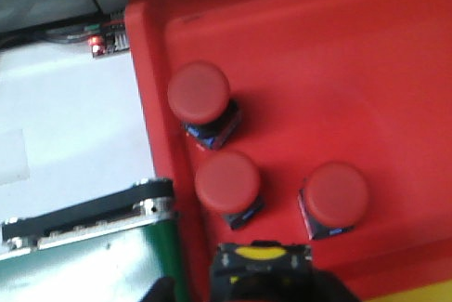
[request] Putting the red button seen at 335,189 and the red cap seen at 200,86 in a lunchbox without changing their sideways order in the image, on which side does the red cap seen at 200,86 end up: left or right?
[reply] left
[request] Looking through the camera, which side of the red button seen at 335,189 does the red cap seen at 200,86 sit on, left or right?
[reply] left
